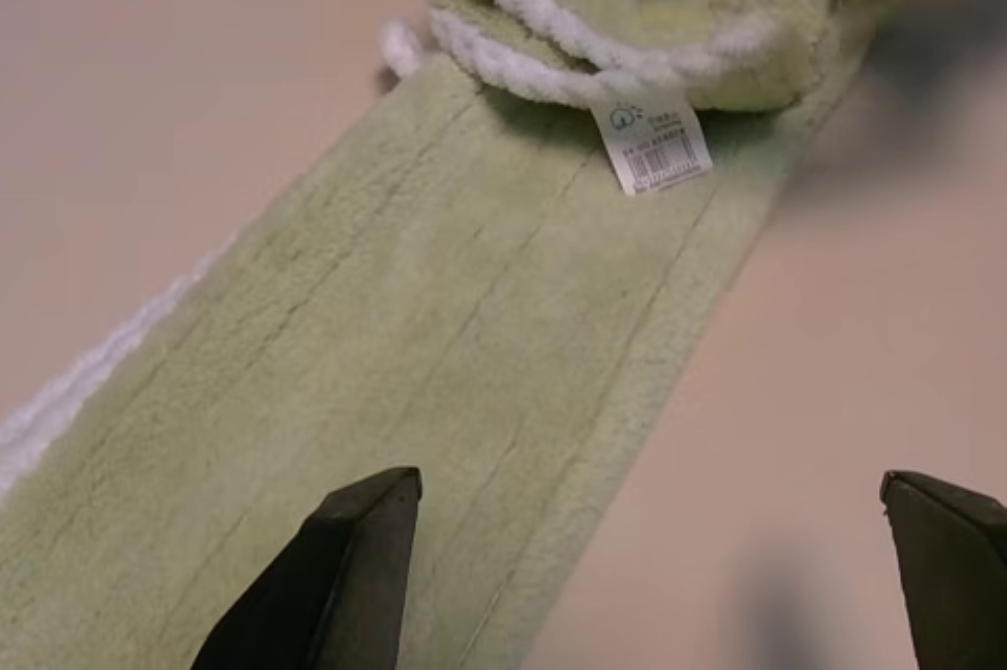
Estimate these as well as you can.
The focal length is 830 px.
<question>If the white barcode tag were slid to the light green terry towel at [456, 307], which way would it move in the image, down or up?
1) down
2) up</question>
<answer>1</answer>
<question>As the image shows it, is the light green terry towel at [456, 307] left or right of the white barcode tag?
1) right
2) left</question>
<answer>2</answer>
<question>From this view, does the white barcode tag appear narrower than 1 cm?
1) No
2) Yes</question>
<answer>1</answer>
